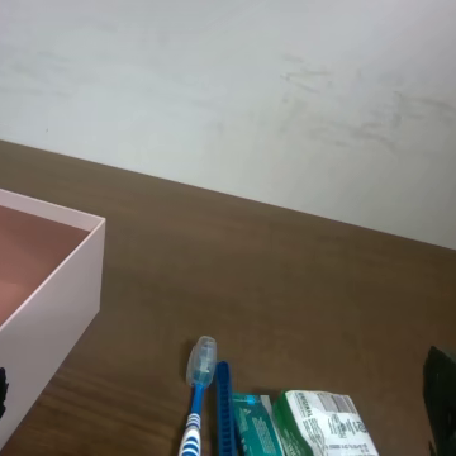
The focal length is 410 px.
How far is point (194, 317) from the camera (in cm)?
38.0
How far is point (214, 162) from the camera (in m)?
0.619
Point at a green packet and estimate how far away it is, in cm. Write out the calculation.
Position in the image: (251, 405)
Edge pixels: (237, 429), (271, 420)
Apparent size = √((271 − 237)² + (429 − 420)²) = 35 px
Physical size ≈ 2.4 cm
Distance from the camera = focal length × physical size ÷ apparent size = 410 × 2.4 ÷ 35 = 28.1 cm
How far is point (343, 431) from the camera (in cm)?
25.6
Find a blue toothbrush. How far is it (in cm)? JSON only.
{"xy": [203, 354], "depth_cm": 31.2}
